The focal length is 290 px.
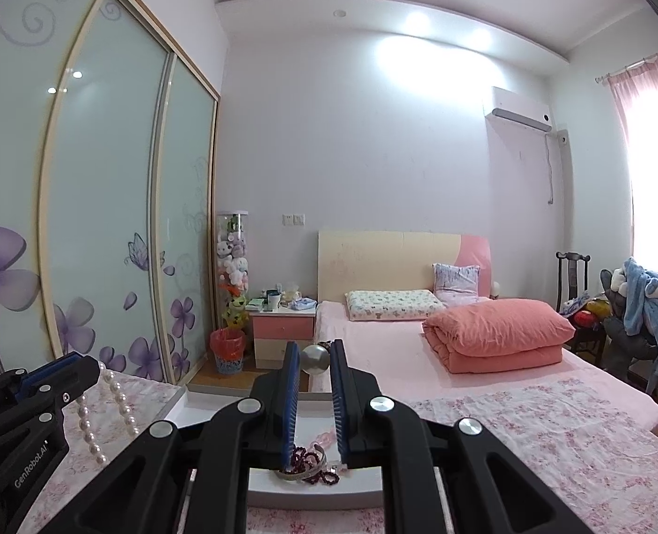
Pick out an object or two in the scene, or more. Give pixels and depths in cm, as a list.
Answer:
- silver ball [314, 360]: 12.1 cm

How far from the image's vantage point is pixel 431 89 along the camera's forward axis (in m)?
2.166

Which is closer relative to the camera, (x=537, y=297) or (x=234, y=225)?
(x=234, y=225)

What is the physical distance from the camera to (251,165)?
2.223 metres

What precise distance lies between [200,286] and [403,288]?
158.0 centimetres

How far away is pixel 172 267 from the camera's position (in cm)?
162.4

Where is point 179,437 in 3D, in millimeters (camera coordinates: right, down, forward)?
(-40, 47, 61)

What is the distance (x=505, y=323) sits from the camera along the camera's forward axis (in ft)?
3.587

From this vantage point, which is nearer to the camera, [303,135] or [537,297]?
[303,135]

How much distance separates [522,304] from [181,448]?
5.075ft

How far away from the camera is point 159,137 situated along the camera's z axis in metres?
1.319

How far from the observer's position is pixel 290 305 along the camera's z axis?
2094mm

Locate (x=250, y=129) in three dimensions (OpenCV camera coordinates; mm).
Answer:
(-650, -1170, 2190)

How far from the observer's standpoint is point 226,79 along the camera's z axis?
2.127 metres

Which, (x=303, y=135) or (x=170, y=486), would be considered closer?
(x=170, y=486)

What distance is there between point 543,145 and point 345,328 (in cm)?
278.4

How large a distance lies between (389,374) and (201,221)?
1.746 m

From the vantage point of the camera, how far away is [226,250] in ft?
6.799
